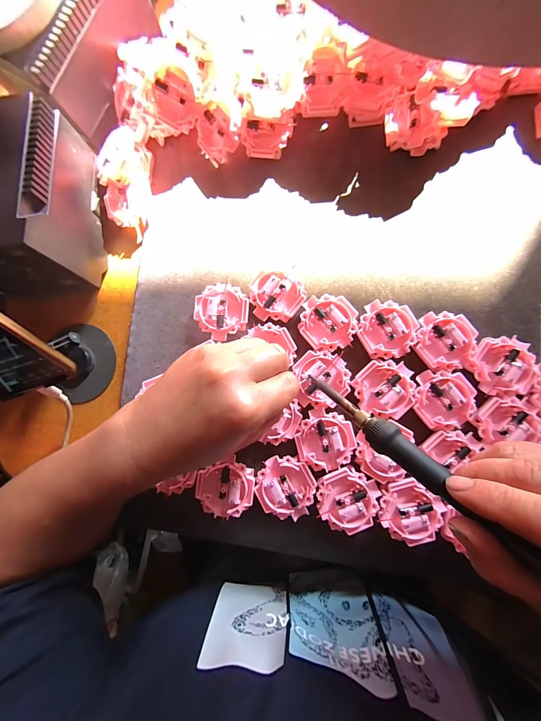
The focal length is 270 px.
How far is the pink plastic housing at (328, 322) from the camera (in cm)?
25.4
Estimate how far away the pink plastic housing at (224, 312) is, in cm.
26.3
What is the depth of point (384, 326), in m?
0.24
